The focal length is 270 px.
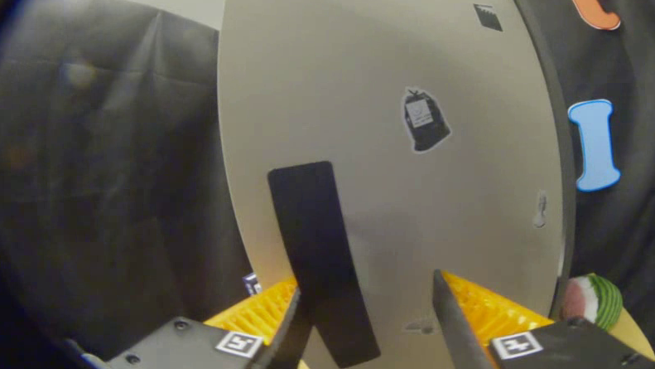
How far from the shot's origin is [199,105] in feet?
2.782

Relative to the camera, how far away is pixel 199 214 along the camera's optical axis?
33.40 inches

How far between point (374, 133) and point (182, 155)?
0.830 m

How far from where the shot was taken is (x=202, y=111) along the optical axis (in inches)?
33.82

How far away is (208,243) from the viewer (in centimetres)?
85.9

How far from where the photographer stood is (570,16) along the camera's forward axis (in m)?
0.396

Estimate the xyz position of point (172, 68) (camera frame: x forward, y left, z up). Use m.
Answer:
(0.725, 0.551, 0.416)

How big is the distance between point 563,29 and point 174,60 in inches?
49.38

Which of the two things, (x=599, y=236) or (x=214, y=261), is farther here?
(x=214, y=261)

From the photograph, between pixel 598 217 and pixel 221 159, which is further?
pixel 221 159

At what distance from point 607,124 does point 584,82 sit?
0.526ft

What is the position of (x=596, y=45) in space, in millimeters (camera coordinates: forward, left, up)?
(374, -745, 463)

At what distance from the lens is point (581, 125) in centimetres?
49.3

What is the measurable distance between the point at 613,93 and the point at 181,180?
1359 mm

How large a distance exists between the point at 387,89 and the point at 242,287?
99.2 cm

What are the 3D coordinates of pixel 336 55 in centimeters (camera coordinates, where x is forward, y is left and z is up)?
(13.6, -0.2, 8.2)

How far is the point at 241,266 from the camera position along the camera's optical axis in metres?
0.944

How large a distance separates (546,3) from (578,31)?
0.485 feet

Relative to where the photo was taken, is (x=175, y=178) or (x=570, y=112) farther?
(x=175, y=178)

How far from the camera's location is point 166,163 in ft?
2.460

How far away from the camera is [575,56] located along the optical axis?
44.3 centimetres
